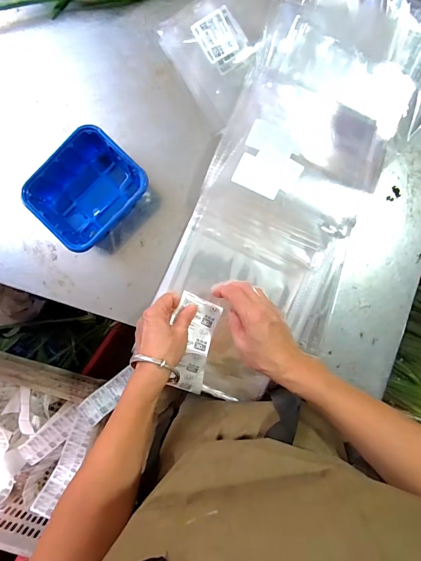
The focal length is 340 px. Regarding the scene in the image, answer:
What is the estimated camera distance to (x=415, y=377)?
1104 millimetres

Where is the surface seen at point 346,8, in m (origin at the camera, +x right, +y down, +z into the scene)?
(0.189, -0.379, 0.473)

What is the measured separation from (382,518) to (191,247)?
36.0 centimetres

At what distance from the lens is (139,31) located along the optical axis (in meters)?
0.501

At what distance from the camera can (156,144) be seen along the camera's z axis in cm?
50.6

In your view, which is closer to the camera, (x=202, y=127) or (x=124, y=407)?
(x=124, y=407)

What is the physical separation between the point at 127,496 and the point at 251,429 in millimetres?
147

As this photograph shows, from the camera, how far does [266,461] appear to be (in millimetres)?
301

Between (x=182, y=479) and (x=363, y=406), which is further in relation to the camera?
(x=363, y=406)

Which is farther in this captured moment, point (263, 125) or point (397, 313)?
point (397, 313)

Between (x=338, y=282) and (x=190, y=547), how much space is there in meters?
0.383

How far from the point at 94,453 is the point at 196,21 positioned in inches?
22.77

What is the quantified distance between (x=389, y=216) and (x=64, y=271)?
48.7 centimetres

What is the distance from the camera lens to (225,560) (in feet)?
0.664

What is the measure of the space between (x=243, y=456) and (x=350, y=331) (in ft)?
0.895

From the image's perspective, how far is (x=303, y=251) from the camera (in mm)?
484

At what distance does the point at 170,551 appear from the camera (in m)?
0.208

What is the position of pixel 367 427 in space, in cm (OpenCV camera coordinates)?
(15.7, 14.7, 34.0)

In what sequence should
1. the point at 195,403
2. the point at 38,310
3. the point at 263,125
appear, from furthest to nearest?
the point at 38,310
the point at 195,403
the point at 263,125

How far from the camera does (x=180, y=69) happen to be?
500 mm

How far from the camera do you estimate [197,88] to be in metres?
0.500

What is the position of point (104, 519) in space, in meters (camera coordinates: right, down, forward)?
(-0.100, 0.224, 0.320)

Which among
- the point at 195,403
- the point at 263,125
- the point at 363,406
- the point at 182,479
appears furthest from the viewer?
the point at 195,403
